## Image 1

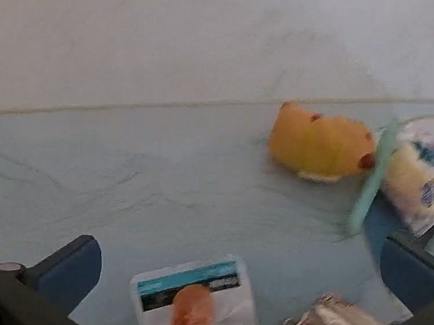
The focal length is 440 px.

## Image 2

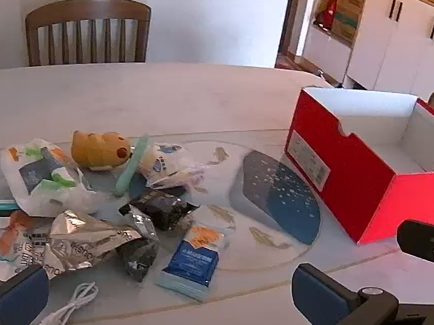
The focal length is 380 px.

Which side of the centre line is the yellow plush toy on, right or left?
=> left
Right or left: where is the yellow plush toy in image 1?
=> right
